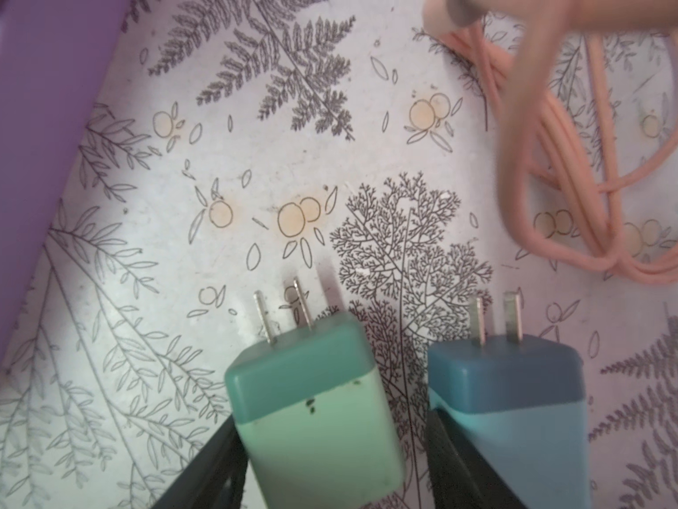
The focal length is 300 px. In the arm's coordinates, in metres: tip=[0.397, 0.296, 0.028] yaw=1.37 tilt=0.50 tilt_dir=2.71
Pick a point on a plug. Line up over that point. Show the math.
Plug: pixel (305, 389)
Spot straight below the gripper: (333, 429)
Offset right in the image ~ -0.010 m
Offset up in the image ~ 0.018 m
Image right, in the arm's axes = (cos(yaw), sin(yaw)) = (cos(1.37), sin(1.37)) = (0.199, 0.980)
Image up, in the arm's axes = (-sin(yaw), cos(yaw)) = (-0.980, 0.199)
Move = offset right * image right + offset up * image up = -0.010 * (0.199, 0.980) + 0.018 * (-0.980, 0.199) = (-0.020, -0.006) m
New position = tip + move = (0.397, 0.296) + (-0.020, -0.006) = (0.377, 0.290) m
Length of the move = sqrt((-0.020)**2 + (-0.006)**2) = 0.021 m
Lined up before moving (within 0.02 m)? 0.021 >= 0.02, so no
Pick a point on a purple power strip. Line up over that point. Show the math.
Purple power strip: pixel (13, 69)
Spot straight below the gripper: (333, 429)
Offset right in the image ~ -0.080 m
Offset up in the image ~ 0.094 m
Image right, in the arm's axes = (cos(yaw), sin(yaw)) = (cos(1.37), sin(1.37)) = (0.199, 0.980)
Image up, in the arm's axes = (-sin(yaw), cos(yaw)) = (-0.980, 0.199)
Move = offset right * image right + offset up * image up = -0.080 * (0.199, 0.980) + 0.094 * (-0.980, 0.199) = (-0.108, -0.060) m
New position = tip + move = (0.397, 0.296) + (-0.108, -0.060) = (0.289, 0.236) m
Length of the move = sqrt((-0.108)**2 + (-0.060)**2) = 0.124 m
Lined up before moving (within 0.02 m)? 0.124 >= 0.02, so no
